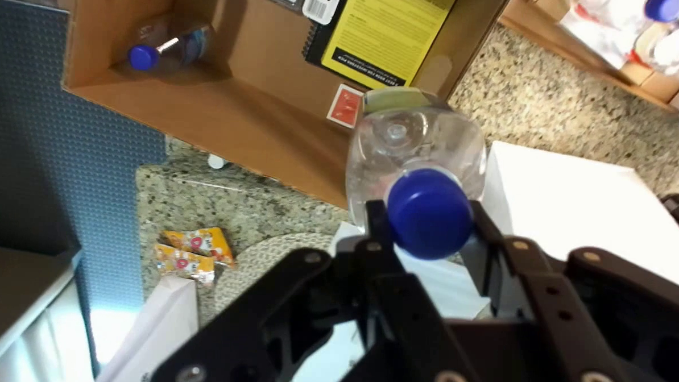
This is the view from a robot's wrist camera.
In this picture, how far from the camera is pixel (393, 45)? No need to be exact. 25 inches
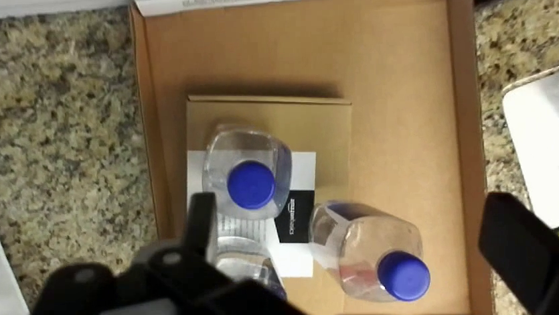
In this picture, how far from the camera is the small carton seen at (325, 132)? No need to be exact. 19 inches
